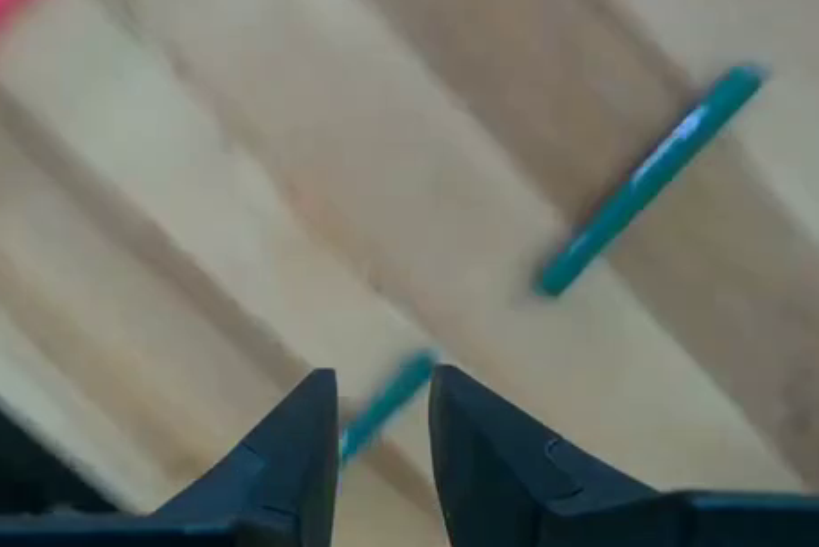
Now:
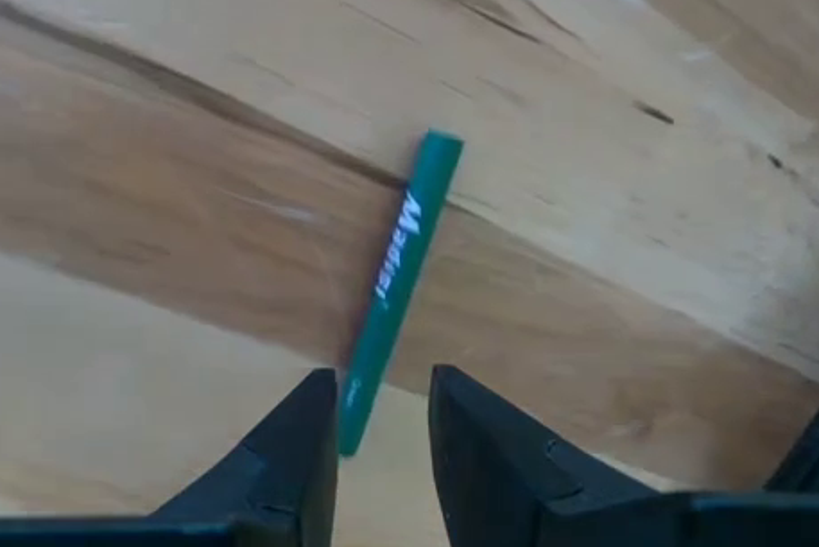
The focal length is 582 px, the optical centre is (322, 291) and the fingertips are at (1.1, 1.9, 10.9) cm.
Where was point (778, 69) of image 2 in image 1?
out of view
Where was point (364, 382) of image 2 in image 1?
[592, 240]
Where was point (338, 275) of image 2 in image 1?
[614, 152]
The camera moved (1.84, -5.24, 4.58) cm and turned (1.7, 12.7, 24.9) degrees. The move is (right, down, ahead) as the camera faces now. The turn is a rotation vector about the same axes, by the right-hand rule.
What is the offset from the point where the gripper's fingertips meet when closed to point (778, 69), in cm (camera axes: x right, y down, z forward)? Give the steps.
In image 1: out of view, so can't triangulate
Depth by eye: about 13.1 cm
Right of the camera: about 10.4 cm
Down from the camera: about -5.1 cm
From the fingertips = (right, down, depth) - fingertips = (10.4, -5.1, 13.1) - (1.1, 1.9, 10.9) = (9.3, -7.0, 2.2) cm
Between the fingers? no
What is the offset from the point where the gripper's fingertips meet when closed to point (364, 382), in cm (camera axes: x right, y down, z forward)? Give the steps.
In image 1: (592, 240)
Lens distortion: small
Corrected for the turn = (592, 240) rotated by (-1.7, -12.7, -24.9) degrees = (412, 185)
Parallax in y = 185 - 382 = -197 px
Pixels from centre = 185 - 291 = -106 px
Depth = (focal length * move down - pixels from centre * move ahead) / parallax = (582 * (-5.24) - (-106) * 4.58) / (-197) = (-3049.68 - (-485.48)) / (-197) = -2564.2 / (-197) = 13.0 cm
Right of the camera = (x - centre x) * depth / focal length = (364 - 322) * 13.0 / 582 = 0.9 cm
Down from the camera = (y - centre y) * depth / focal length = (382 - 291) * 13.0 / 582 = 2.0 cm
From the fingertips = (right, down, depth) - fingertips = (0.9, 2.0, 13.0) - (1.1, 1.9, 10.9) = (-0.2, 0.1, 2.1) cm
Between the fingers? no
